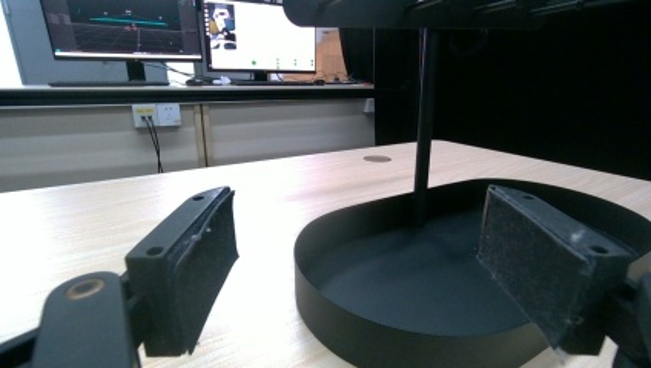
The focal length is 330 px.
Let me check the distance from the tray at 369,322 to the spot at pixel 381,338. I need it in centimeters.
0.9cm
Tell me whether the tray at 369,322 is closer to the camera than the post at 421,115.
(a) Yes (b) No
a
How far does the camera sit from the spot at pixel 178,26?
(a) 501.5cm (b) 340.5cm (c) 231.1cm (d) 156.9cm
d
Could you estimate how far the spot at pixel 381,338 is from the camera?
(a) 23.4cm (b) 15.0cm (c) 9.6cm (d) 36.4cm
b
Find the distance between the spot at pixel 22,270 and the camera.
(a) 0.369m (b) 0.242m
b
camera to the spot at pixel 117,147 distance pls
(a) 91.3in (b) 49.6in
b
